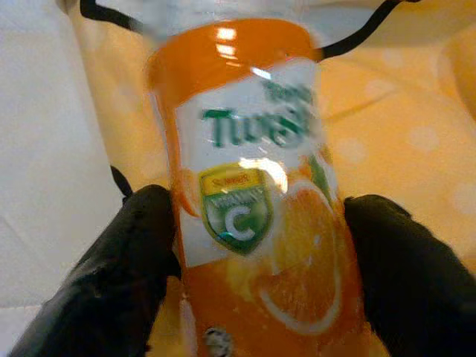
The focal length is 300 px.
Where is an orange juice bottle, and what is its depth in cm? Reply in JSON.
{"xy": [271, 282], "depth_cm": 7.0}
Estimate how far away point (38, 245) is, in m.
0.135
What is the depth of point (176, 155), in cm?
8.3
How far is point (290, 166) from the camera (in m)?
0.077
